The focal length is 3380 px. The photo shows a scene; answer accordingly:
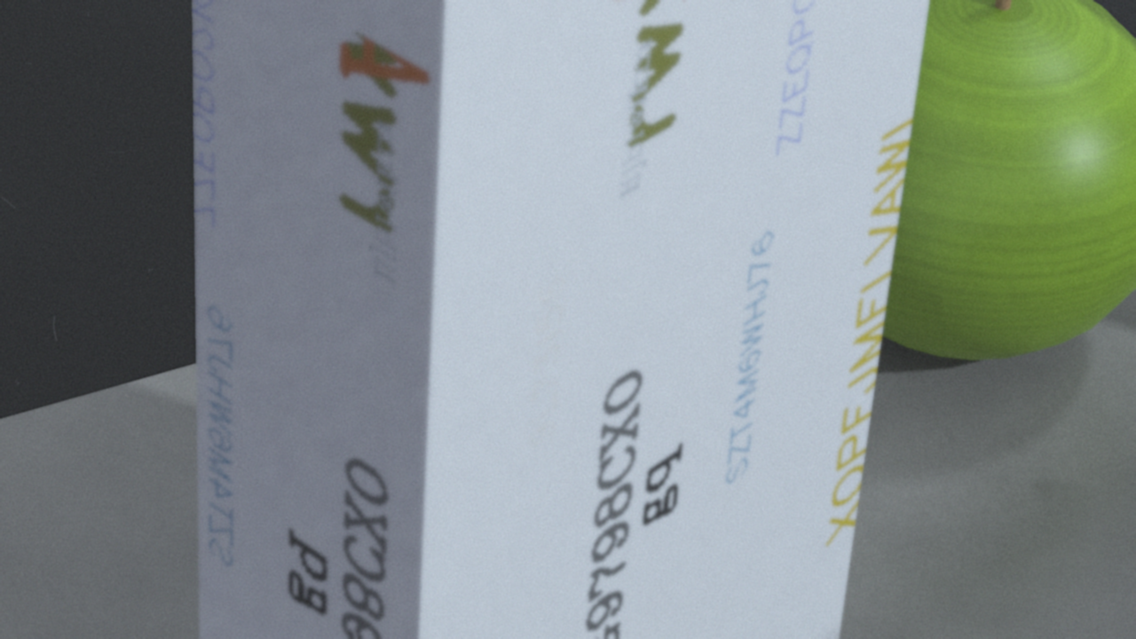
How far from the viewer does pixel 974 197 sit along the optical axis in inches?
21.01

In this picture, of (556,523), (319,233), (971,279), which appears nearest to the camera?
(319,233)

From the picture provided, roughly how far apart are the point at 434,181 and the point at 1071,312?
0.202m

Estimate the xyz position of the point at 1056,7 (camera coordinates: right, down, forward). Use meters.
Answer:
(0.079, -0.051, 0.550)

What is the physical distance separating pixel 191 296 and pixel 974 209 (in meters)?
1.137

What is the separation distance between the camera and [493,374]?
39.7 cm

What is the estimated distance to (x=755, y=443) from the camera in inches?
17.87

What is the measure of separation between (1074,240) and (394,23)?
0.659ft

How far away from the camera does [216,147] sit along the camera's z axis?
0.397 metres

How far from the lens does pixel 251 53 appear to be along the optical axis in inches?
15.13

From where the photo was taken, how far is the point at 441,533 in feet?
1.326

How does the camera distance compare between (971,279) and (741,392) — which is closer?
(741,392)

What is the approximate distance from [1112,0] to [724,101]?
5.063ft

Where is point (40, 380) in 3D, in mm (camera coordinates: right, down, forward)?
(-247, 28, 1585)

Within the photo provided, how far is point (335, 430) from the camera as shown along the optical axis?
40.5 centimetres

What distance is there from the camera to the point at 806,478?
470mm

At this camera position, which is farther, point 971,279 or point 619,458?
point 971,279

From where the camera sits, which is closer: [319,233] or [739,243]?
[319,233]

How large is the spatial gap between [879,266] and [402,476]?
0.292ft

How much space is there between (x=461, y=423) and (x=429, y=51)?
5.3 cm

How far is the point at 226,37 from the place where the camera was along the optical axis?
1.268 feet

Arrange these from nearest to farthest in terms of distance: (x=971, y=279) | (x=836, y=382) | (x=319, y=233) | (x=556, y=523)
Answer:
1. (x=319, y=233)
2. (x=556, y=523)
3. (x=836, y=382)
4. (x=971, y=279)

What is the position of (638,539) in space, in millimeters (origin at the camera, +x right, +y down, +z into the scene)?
(9, 29, 441)
